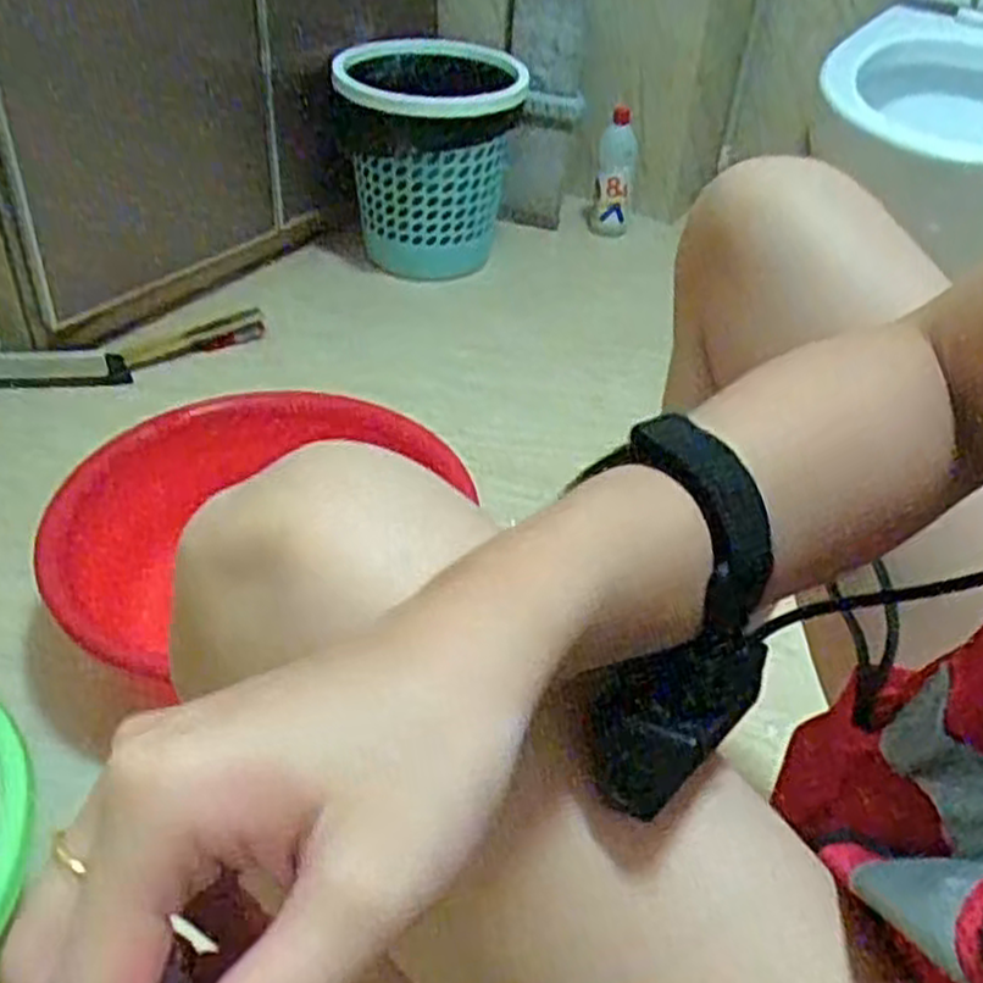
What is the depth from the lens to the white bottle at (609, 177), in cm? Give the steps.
Edges: (625, 105), (607, 236)
Real span parallel to the image plane ≈ 21.1 cm
Apparent span = √((625 − 607)² + (236 − 105)²) = 132 px
Focal length ≈ 970 px
Depth = focal length × real span / apparent span = 970 × 21.1 / 132 = 155.1 cm
